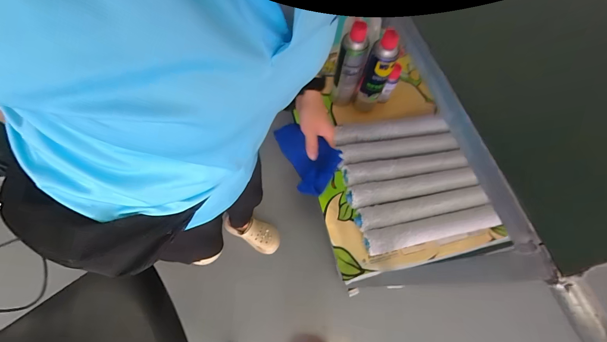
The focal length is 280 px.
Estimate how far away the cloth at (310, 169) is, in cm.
50.6
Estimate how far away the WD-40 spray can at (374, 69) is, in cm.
70.7
